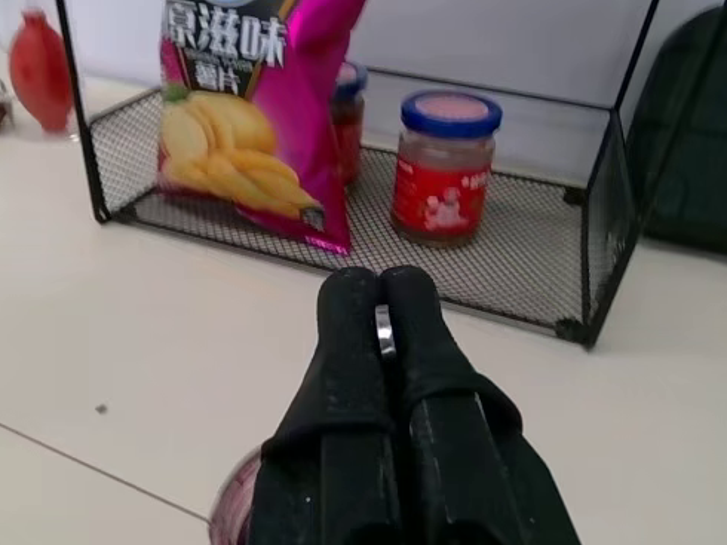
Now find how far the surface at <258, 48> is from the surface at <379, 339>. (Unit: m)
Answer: 0.25 m.
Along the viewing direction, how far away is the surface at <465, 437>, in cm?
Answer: 6 cm.
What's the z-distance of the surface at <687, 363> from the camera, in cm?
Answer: 31 cm.
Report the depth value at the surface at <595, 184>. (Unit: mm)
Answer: 457 mm.
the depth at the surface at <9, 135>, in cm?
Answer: 48 cm.
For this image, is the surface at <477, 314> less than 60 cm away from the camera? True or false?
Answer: True.
